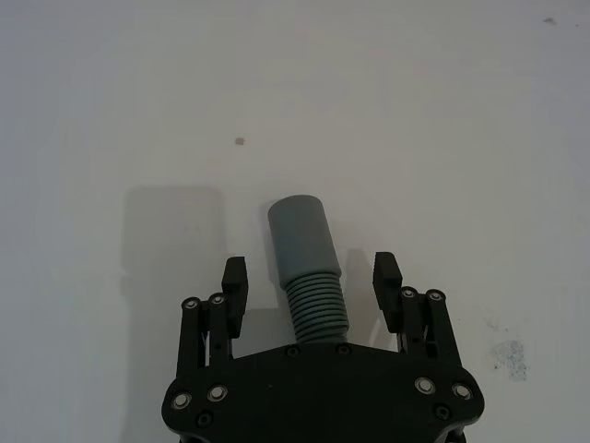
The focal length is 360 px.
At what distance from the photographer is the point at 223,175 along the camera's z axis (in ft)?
0.610

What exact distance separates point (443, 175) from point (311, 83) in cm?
9.5

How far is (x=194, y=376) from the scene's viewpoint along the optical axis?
111mm

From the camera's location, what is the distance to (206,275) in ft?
0.543

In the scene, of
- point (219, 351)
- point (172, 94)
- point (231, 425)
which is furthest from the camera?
point (172, 94)

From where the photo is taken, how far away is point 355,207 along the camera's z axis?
0.189 meters

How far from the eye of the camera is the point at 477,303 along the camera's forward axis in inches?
6.92

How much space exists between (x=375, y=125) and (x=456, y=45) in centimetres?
9.8

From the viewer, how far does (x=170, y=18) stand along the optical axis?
8.90 inches

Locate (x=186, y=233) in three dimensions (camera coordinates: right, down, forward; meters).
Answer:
(-0.052, 0.005, 0.172)

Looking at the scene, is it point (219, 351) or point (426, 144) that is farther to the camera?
point (426, 144)

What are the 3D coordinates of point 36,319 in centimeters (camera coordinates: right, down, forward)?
(-10.8, 4.1, 14.8)

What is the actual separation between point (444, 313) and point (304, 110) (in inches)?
5.21

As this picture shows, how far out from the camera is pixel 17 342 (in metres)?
0.144

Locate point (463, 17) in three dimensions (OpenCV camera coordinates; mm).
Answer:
(121, -148, 260)

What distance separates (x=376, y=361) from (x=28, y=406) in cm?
13.1

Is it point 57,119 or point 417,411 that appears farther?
point 57,119

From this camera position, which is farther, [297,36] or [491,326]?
[297,36]

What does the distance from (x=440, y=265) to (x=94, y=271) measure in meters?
0.163

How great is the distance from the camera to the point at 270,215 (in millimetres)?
167

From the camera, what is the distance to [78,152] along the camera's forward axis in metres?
0.181

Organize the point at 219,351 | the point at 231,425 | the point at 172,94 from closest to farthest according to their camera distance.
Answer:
the point at 231,425 < the point at 219,351 < the point at 172,94

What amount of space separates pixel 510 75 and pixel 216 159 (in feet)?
0.671
